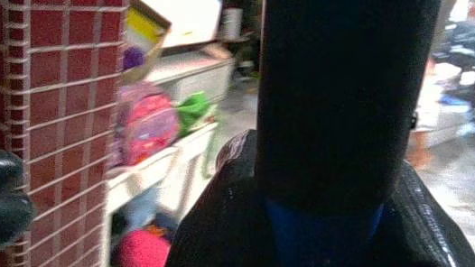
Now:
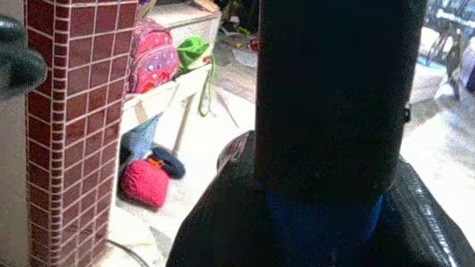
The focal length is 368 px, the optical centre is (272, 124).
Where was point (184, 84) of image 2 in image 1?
[185, 147]
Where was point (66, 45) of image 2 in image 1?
[25, 136]
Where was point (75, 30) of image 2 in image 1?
[37, 117]
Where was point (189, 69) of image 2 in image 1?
[191, 130]
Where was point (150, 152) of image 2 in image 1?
[149, 221]
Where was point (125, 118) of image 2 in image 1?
[114, 195]
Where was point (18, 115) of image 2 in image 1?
out of view
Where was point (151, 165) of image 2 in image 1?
[150, 234]
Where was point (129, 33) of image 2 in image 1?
[110, 110]
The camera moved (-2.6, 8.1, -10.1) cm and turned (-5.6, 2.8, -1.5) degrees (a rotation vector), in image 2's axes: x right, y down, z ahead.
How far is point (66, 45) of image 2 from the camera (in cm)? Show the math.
Same point in image 1: (25, 136)
Lens distortion: small
Corrected for the turn = (25, 136) rotated by (5.6, -2.8, 1.5) degrees = (-2, 93)
Parallax in x = -2 - 66 = -68 px
Pixels from centre = -2 - 272 = -274 px
Depth = (focal length · move right - pixels from centre · move ahead) / parallax = (368 · (-2.6) - (-274) · (-10.1)) / (-68) = (-956.8 - 2767.4) / (-68) = -3724.2 / (-68) = 54.8 cm
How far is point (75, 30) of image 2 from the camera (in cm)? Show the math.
Same point in image 1: (37, 117)
Lens distortion: small
Corrected for the turn = (37, 117) rotated by (5.6, -2.8, 1.5) degrees = (10, 73)
Parallax in x = 10 - 75 = -65 px
Pixels from centre = 10 - 272 = -262 px
Depth = (focal length · move right - pixels from centre · move ahead) / parallax = (368 · (-2.6) - (-262) · (-10.1)) / (-65) = (-956.8 - 2646.2) / (-65) = -3603 / (-65) = 55.4 cm
